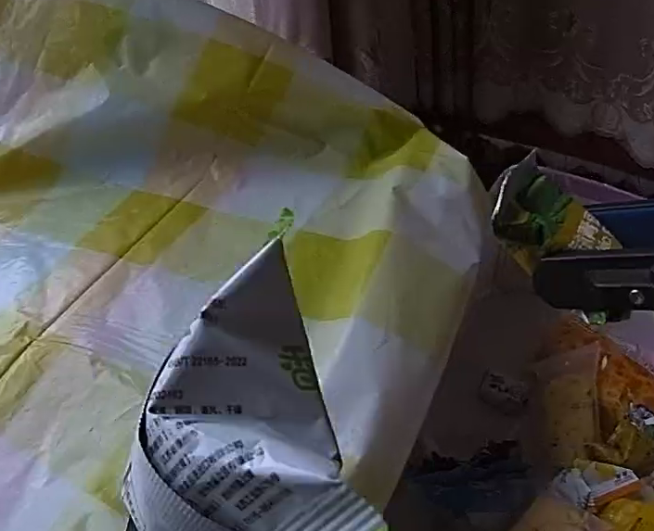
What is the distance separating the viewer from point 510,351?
0.404m

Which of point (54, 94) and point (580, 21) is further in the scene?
point (580, 21)

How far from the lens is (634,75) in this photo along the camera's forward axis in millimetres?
1298

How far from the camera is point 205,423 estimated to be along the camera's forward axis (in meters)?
0.082

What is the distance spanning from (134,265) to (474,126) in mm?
1576

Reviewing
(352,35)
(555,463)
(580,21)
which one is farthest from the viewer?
(580,21)

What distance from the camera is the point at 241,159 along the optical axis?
341mm

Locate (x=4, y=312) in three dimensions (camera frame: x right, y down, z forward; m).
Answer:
(-0.161, 0.020, 0.254)

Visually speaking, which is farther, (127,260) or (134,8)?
(134,8)

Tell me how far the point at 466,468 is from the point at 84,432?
211 mm

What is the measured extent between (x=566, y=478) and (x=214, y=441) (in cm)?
27.6

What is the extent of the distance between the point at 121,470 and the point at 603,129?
161.2 cm

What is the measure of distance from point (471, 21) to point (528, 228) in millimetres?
1462

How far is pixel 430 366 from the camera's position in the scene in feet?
0.739

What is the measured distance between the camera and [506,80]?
4.975 feet

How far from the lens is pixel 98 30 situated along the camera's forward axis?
0.328 meters

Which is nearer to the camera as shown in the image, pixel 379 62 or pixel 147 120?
pixel 147 120

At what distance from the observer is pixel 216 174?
33.8 centimetres

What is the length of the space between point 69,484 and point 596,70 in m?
1.561

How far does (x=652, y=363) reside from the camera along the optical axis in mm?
390

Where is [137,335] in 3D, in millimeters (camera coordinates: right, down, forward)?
(-82, 30, 238)

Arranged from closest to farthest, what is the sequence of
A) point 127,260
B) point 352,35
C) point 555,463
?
point 127,260, point 555,463, point 352,35

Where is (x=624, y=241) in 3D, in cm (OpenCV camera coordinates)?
(10.8, -1.3, 18.7)
